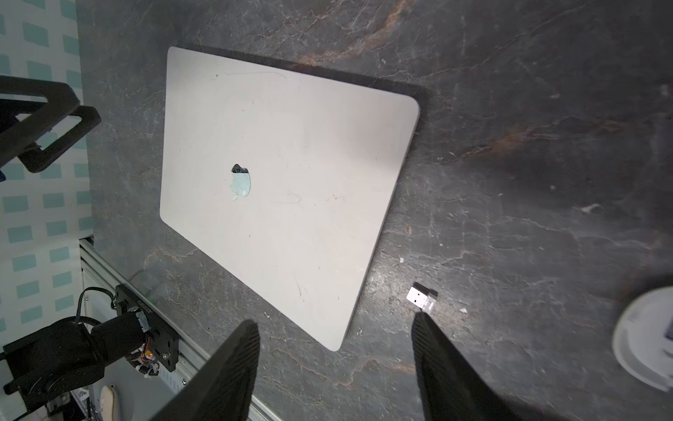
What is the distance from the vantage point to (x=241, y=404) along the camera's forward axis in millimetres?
82

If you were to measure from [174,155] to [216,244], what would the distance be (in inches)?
4.82

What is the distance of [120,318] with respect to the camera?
0.393 meters

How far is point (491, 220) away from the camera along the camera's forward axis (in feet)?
0.516

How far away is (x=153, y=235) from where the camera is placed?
0.382 m

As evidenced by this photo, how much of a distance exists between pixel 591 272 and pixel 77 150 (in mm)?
803

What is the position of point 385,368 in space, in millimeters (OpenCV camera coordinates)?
(49, 137, 210)

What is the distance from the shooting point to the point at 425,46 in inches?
6.44

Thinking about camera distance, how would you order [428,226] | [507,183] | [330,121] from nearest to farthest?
[507,183]
[428,226]
[330,121]

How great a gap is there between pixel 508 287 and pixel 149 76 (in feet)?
1.538

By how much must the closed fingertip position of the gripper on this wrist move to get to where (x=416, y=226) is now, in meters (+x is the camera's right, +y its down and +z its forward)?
(0.066, -0.034, 0.087)

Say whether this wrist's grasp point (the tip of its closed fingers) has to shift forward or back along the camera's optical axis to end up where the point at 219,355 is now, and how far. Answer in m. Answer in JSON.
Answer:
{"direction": "back", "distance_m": 0.020}

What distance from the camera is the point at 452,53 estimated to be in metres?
0.157

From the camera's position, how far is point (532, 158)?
14.3cm

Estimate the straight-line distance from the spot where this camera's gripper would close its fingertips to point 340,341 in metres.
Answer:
0.151

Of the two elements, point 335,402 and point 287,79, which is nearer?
point 287,79

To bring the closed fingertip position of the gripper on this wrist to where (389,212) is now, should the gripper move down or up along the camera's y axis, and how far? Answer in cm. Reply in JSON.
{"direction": "up", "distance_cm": 4.5}

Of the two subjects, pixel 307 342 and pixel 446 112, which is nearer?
pixel 446 112

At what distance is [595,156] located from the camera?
0.428 ft

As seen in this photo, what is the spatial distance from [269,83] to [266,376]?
312 millimetres

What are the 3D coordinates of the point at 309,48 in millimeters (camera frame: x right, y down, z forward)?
(-19, -126, 205)

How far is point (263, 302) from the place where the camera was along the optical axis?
0.275 m

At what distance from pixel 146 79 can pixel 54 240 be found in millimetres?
464

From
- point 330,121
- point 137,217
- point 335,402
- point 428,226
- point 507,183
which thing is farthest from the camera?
point 137,217

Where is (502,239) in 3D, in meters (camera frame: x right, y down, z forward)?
(0.114, 0.022, 0.156)

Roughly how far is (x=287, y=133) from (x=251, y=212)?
93 millimetres

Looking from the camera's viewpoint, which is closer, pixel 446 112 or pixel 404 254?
pixel 446 112
